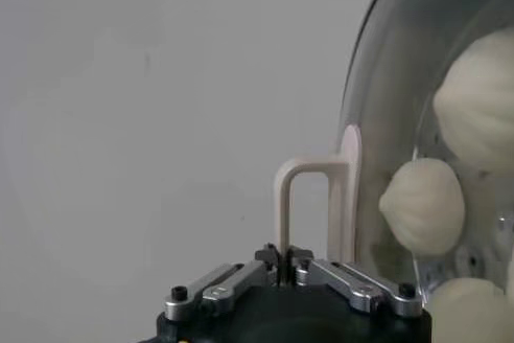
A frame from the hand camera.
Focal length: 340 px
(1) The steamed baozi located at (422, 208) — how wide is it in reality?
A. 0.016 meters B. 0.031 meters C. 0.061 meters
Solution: C
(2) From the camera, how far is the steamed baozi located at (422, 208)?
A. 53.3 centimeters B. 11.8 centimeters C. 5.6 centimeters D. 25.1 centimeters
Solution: D
